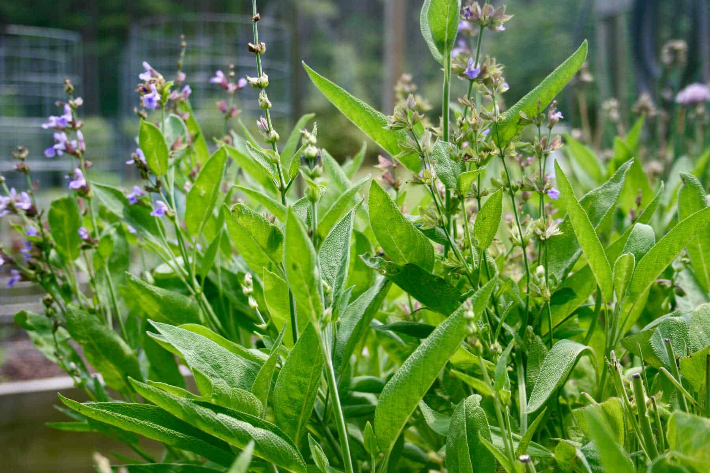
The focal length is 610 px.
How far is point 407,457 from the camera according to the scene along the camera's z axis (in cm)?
44

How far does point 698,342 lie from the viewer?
327 millimetres

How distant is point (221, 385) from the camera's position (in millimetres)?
293

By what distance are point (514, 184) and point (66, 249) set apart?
1.32 feet

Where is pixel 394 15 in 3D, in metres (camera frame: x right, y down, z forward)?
(0.36, -2.00, 5.49)

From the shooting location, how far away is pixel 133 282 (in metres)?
0.42

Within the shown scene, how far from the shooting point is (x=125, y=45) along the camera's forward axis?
9.02 metres

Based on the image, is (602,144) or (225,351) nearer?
(225,351)

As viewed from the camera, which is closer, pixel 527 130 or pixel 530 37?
pixel 527 130

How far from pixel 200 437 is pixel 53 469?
0.78 m

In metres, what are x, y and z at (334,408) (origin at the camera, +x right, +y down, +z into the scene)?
(-0.01, 0.08, 0.28)

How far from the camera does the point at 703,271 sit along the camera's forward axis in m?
0.44

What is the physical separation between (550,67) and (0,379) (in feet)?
17.6

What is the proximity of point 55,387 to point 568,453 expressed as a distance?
931 millimetres

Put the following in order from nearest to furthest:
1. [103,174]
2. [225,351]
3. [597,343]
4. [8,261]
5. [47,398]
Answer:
[225,351]
[597,343]
[8,261]
[47,398]
[103,174]

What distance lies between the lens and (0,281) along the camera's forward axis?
8.78 feet

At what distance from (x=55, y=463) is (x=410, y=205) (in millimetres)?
692

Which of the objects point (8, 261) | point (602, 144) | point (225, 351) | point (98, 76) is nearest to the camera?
point (225, 351)

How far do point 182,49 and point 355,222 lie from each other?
0.97 feet

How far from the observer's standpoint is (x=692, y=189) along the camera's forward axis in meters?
0.42

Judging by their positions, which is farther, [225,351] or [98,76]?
[98,76]

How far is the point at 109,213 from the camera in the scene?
69 centimetres

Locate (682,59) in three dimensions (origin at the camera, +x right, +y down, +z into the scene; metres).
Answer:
(0.66, -0.36, 1.22)
